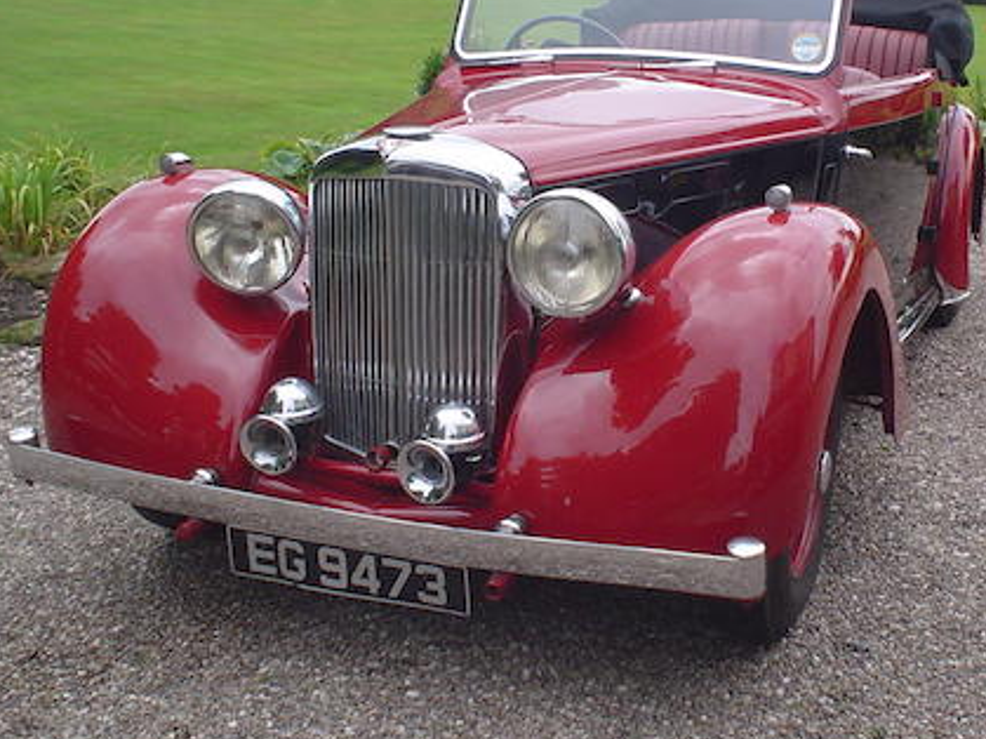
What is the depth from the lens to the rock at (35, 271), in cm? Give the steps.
Edges: (4, 270), (61, 265)
Real size parallel to the image plane ≈ 27.6 cm
Apparent size = √((61 − 4)² + (270 − 265)²) = 57 px
Focal length ≈ 1190 px
Depth = focal length × real size / apparent size = 1190 × 27.6 / 57 = 576.2 cm
